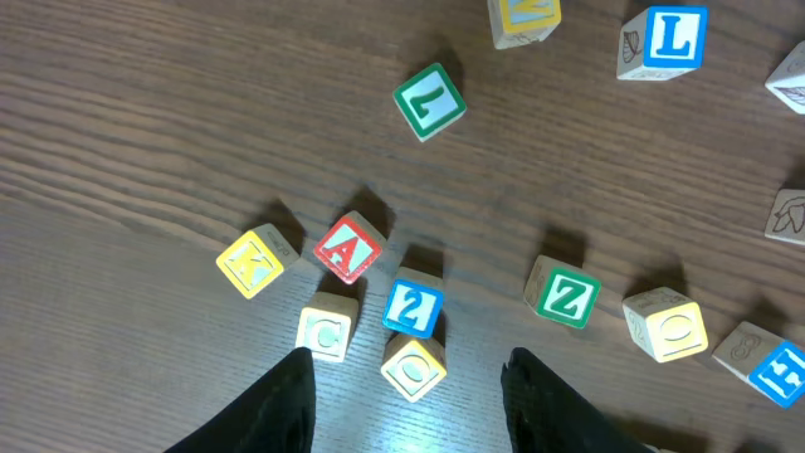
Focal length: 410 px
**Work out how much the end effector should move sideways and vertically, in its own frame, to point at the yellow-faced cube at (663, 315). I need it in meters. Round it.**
Move 0.15 meters right and 0.07 meters down.

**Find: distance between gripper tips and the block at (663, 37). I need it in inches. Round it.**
It's 9 inches.

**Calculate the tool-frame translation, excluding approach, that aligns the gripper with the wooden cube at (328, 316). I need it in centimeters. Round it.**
The gripper should go 4 centimeters left and 8 centimeters down.

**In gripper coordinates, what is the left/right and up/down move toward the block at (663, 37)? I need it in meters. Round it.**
The alignment correction needed for the block at (663, 37) in the gripper's own frame is 0.13 meters right and 0.07 meters up.

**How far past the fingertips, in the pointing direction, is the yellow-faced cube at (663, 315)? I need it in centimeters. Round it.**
Roughly 11 centimeters.

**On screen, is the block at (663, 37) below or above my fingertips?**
In the picture, the block at (663, 37) is above the fingertips.

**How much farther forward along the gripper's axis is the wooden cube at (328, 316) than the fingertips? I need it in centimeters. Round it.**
12 centimeters.

